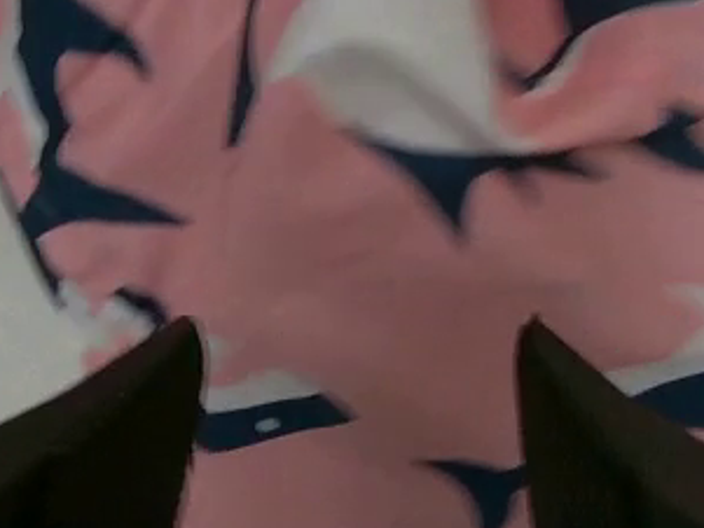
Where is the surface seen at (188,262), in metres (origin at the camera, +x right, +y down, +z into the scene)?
(-0.051, -0.001, 0.288)

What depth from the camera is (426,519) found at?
0.846ft

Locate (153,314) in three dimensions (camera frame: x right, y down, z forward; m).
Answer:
(-0.064, 0.016, 0.301)

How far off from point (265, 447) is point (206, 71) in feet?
0.358

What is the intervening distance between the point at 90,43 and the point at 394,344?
135 millimetres

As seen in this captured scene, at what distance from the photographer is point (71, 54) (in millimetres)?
281

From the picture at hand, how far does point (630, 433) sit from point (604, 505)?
0.011 meters

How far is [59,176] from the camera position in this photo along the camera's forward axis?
0.930 ft

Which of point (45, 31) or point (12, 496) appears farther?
point (45, 31)

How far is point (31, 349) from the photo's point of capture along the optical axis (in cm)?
35.3

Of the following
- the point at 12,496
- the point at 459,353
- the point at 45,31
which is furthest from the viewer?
the point at 45,31

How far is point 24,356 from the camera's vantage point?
354mm

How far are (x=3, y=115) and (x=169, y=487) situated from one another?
0.197 m

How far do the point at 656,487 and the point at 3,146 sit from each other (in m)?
0.262

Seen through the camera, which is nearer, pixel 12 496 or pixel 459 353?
pixel 12 496

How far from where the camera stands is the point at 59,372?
0.353 meters

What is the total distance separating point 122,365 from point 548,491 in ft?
0.190

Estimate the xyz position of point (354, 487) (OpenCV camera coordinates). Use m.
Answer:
(0.001, 0.060, 0.248)

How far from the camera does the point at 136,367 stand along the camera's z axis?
122 mm

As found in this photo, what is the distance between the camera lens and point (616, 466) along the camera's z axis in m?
0.087

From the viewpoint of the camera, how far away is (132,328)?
30.7 centimetres

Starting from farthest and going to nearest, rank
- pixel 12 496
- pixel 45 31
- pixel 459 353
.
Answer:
pixel 45 31
pixel 459 353
pixel 12 496
